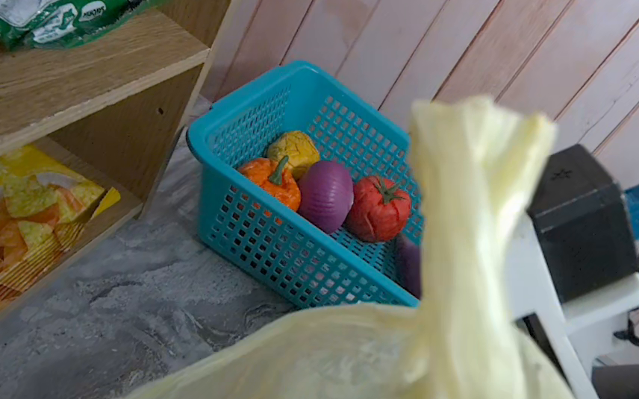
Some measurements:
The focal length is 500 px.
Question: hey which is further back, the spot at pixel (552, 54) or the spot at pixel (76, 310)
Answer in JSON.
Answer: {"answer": "spot at pixel (552, 54)"}

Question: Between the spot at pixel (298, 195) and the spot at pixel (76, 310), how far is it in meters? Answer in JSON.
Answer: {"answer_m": 0.206}

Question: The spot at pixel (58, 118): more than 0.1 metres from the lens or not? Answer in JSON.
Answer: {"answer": true}

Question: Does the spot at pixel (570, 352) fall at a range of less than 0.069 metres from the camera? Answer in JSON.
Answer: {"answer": false}

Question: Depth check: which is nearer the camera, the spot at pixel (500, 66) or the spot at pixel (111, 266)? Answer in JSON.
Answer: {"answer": "spot at pixel (111, 266)"}

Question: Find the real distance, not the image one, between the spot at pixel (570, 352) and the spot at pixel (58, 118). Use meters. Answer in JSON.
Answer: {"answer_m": 0.256}

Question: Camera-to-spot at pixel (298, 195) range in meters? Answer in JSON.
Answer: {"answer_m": 0.528}

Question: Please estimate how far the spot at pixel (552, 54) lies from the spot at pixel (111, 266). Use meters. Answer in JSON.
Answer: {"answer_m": 0.502}

